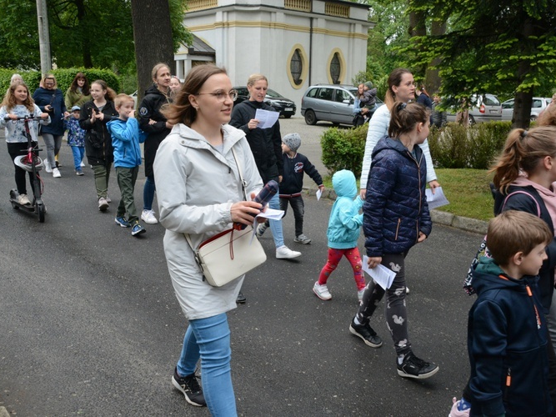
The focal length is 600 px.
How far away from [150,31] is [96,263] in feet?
25.7

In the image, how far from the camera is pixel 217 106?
10.7ft

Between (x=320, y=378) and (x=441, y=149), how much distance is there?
9.93m

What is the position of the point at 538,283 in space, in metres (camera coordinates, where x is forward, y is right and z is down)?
(3.19, 1.39, 0.40)

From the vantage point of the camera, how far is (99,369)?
4388 millimetres

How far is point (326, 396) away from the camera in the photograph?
4021 millimetres

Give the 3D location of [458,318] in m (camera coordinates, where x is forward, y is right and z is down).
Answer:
(5.31, 1.61, 0.97)

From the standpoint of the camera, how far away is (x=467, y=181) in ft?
36.2

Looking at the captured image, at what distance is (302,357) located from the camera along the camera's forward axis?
459cm

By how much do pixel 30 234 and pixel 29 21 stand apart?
19.7 m

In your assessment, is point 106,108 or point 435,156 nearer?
point 106,108

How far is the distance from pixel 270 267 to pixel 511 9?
5952mm

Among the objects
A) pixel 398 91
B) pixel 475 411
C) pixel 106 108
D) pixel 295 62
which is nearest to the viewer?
pixel 475 411

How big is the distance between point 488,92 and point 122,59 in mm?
20590

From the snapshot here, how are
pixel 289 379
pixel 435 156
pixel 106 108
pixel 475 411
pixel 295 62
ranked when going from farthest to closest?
1. pixel 295 62
2. pixel 435 156
3. pixel 106 108
4. pixel 289 379
5. pixel 475 411

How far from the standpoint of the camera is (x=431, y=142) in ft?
43.8

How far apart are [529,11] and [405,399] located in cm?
645

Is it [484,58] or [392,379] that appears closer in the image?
[392,379]

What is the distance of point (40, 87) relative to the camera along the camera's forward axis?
42.1ft

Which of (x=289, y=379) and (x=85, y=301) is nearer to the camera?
(x=289, y=379)

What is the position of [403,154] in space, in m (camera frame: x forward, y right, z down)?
(4.09, 0.85, -0.37)

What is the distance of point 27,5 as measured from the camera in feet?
80.0

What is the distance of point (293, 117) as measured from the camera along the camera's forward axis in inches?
1344
